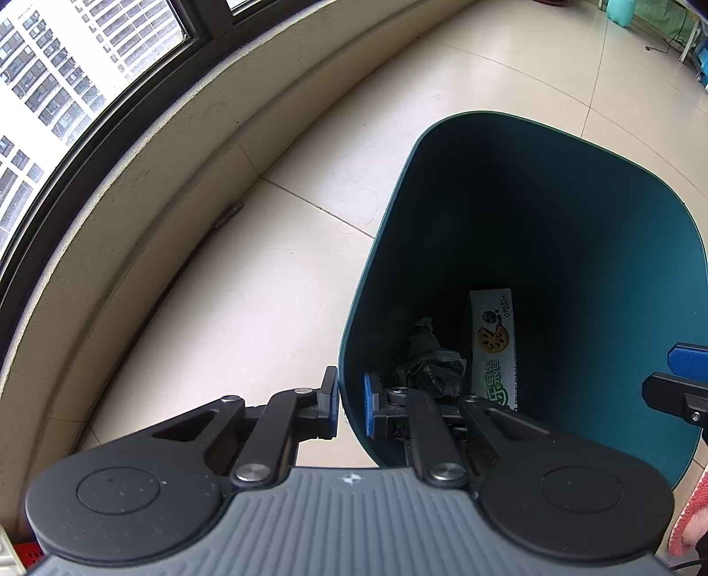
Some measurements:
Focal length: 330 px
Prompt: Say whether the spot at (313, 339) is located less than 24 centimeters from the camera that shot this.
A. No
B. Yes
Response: A

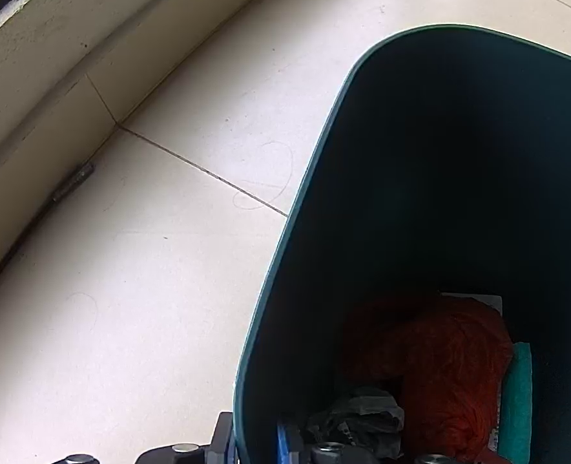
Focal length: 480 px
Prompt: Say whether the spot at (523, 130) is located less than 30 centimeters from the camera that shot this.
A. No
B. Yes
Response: B

